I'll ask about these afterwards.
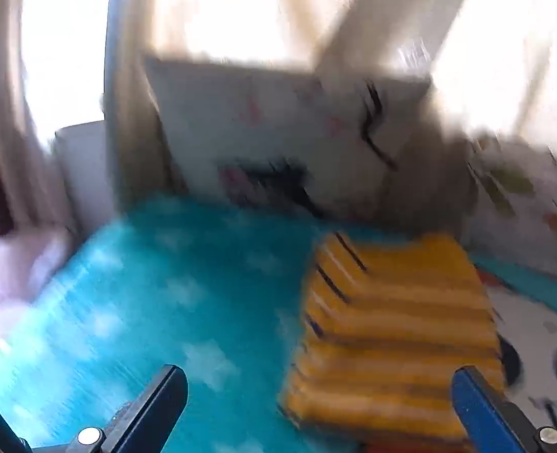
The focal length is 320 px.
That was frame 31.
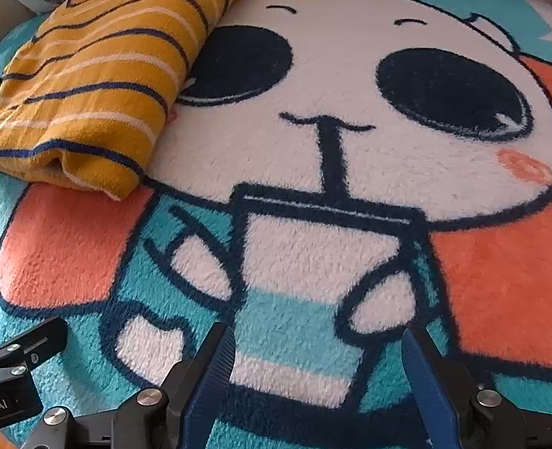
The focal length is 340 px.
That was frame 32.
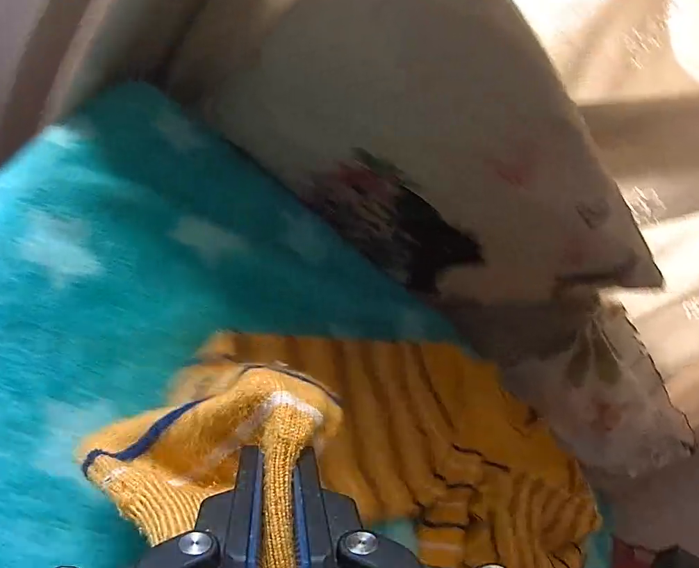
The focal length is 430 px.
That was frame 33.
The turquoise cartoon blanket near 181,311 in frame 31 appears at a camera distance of 35 centimetres.
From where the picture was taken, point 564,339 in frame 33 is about 52 centimetres away.
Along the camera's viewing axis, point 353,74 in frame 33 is 27 centimetres out.
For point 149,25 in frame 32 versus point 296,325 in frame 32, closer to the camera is point 296,325 in frame 32.
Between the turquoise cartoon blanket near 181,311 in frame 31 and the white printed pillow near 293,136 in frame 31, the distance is 25 centimetres.
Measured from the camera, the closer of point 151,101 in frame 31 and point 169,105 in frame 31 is point 169,105 in frame 31.
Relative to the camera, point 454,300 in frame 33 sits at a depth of 46 centimetres.
